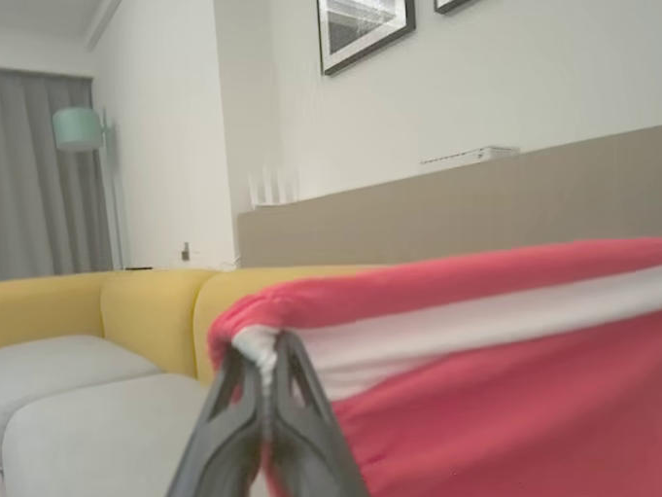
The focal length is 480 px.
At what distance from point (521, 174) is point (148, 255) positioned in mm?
2228

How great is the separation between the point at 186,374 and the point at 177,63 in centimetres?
144.0

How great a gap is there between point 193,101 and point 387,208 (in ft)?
3.996

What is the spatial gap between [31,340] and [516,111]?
2.359 meters

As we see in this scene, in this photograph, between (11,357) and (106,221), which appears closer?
(11,357)

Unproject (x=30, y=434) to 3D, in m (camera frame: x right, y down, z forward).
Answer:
(-0.702, 0.432, 0.985)

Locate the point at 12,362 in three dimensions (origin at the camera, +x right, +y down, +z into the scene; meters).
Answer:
(-1.284, 0.450, 1.721)

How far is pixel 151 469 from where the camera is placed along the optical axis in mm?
754

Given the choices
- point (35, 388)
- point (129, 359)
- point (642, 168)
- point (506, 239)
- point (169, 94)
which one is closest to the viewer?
point (642, 168)

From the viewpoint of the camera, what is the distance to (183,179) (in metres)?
2.243

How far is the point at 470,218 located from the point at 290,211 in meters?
0.672

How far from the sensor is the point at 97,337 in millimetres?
2187

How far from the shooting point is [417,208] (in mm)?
1225

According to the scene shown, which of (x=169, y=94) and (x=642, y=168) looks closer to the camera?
(x=642, y=168)

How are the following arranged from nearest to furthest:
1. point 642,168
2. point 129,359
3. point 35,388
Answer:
1. point 642,168
2. point 35,388
3. point 129,359

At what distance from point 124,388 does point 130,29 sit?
2195 mm

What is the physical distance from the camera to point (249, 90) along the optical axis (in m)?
1.998

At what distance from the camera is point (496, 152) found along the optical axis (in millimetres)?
1149

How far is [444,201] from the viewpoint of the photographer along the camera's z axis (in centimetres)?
116.8

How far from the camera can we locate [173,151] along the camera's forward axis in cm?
230.7

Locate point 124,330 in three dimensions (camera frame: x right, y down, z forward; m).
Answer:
(-0.956, 0.376, 2.090)

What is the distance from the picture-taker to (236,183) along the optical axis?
6.312ft

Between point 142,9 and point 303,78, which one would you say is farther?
point 142,9
